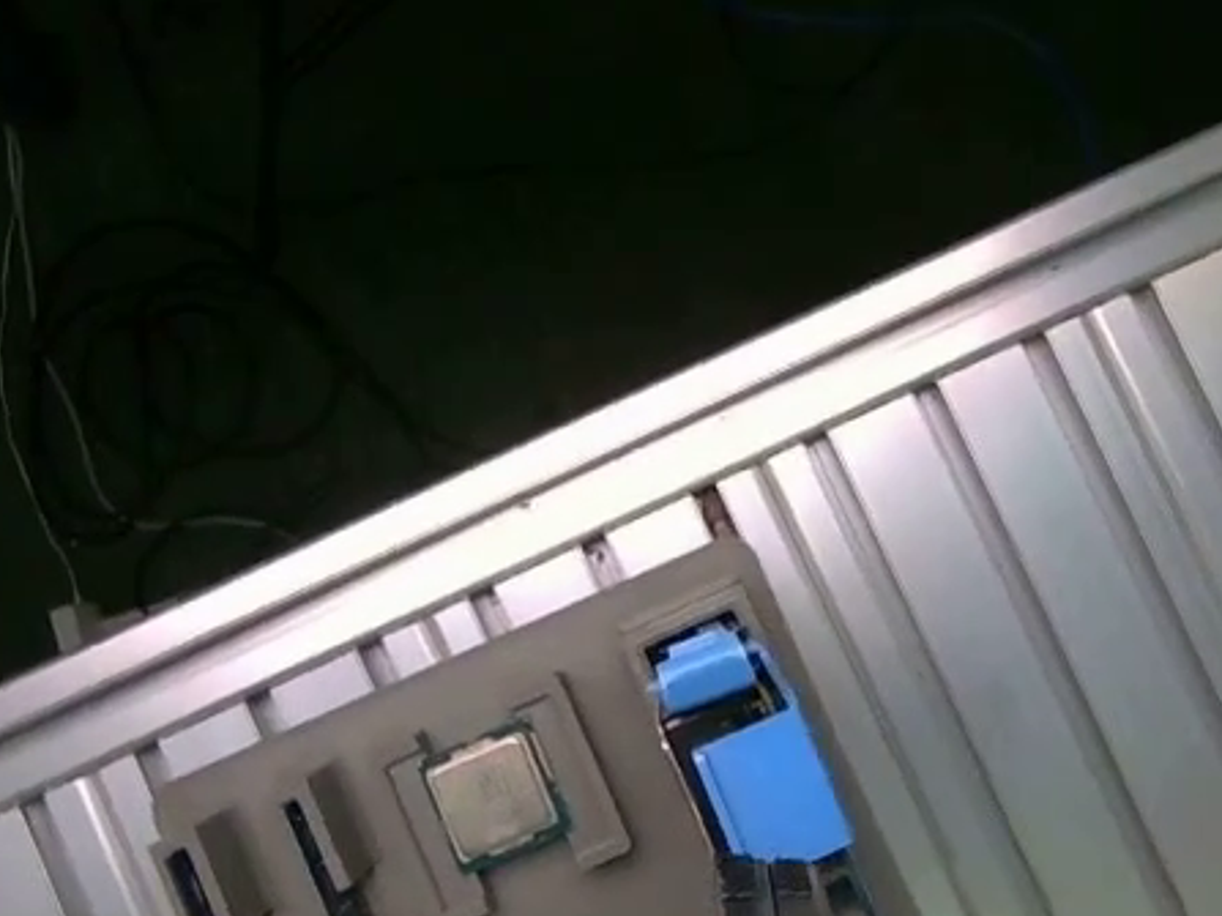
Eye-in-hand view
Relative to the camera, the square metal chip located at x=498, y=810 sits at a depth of 33 cm.
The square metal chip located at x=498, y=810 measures 3 cm across.
